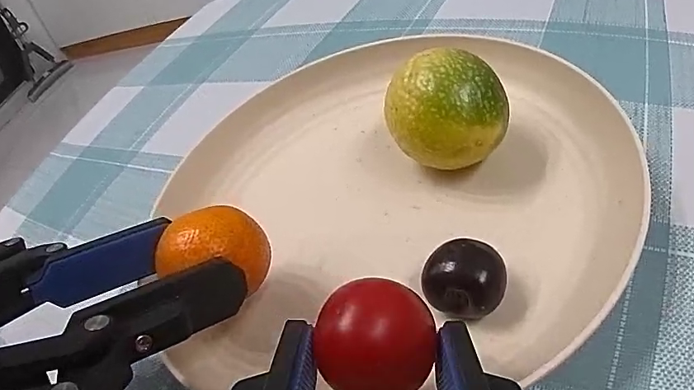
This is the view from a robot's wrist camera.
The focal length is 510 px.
With fake shallow focus locked on the nearest part of the scene, which of the red tomato at pixel x=375, y=340 or the yellow-green lime would look softer?
A: the red tomato B: the yellow-green lime
B
If someone viewed this photo upside down, would the yellow-green lime look higher than the dark cherry at pixel x=464, y=277 to them?
A: yes B: no
B
